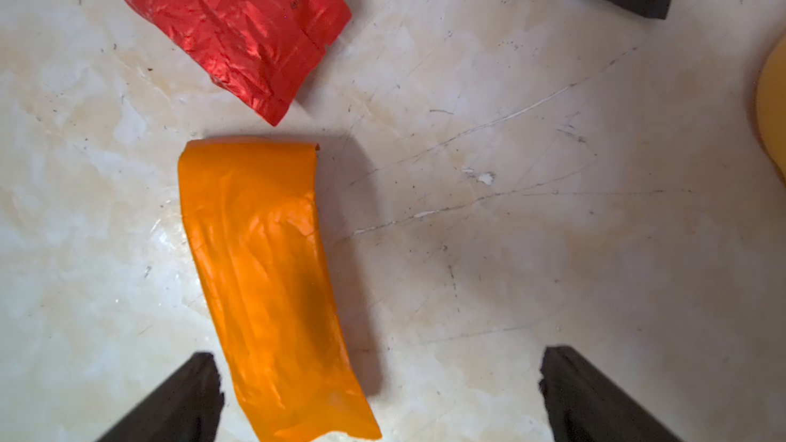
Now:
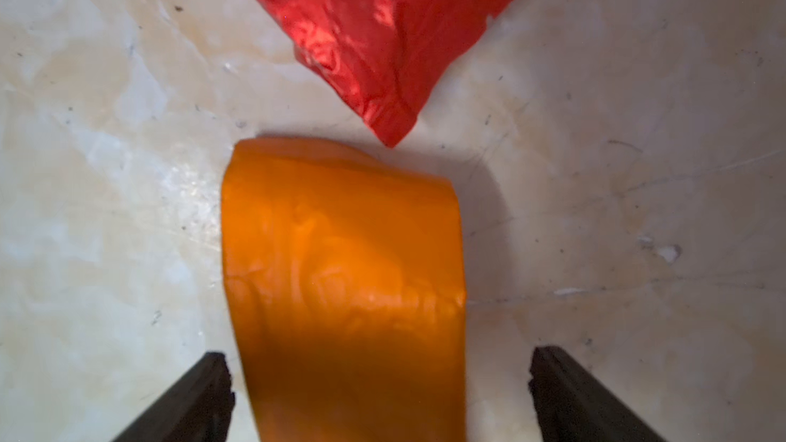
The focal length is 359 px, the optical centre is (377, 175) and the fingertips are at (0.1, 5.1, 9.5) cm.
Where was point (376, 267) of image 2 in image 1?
[266, 191]
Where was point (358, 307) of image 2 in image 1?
[259, 216]
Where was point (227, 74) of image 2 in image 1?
[182, 104]
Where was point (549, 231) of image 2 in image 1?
[402, 175]
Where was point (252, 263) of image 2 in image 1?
[198, 205]
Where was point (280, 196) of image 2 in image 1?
[211, 163]
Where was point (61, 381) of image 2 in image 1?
[84, 327]
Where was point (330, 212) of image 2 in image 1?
[239, 166]
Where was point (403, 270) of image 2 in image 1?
[279, 188]
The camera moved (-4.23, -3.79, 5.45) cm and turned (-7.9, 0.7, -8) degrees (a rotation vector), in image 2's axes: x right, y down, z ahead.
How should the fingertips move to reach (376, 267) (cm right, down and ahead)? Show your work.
Same point in image 1: (266, 191)
Lens distortion: small
Without the rotation = (266, 191) rotated by (7.9, -0.7, 8) degrees = (263, 125)
Disparity in y = 125 − 267 = -142 px
Pixels from centre = 125 − 175 = -50 px
Depth = (focal length × move down − pixels from centre × move ahead) / disparity = (359 × (-3.79) − (-50) × 5.45) / (-142) = (-1360.61 − (-272.5)) / (-142) = -1088.11 / (-142) = 7.7 cm
Right of the camera ≈ 0.0 cm
Down from the camera ≈ 1.8 cm
From the fingertips = (right, down, depth) − fingertips = (0.0, 1.8, 7.7) − (0.1, 5.1, 9.5) = (-0.1, -3.3, -1.8) cm
Is that point where the fingertips would close? no
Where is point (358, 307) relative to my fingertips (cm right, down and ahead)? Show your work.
Same point in image 1: (259, 216)
Lens distortion: small
Without the rotation = (259, 216) rotated by (7.9, -0.7, 8) degrees = (253, 149)
Disparity in y = 149 − 307 = -158 px
Pixels from centre = 149 − 175 = -26 px
Depth = (focal length × move down − pixels from centre × move ahead) / disparity = (359 × (-3.79) − (-26) × 5.45) / (-158) = (-1360.61 − (-141.7)) / (-158) = -1218.91 / (-158) = 7.7 cm
Right of the camera ≈ -0.4 cm
Down from the camera ≈ 2.6 cm
From the fingertips = (right, down, depth) − fingertips = (-0.4, 2.6, 7.7) − (0.1, 5.1, 9.5) = (-0.5, -2.5, -1.8) cm
Is that point where the fingertips would close? no
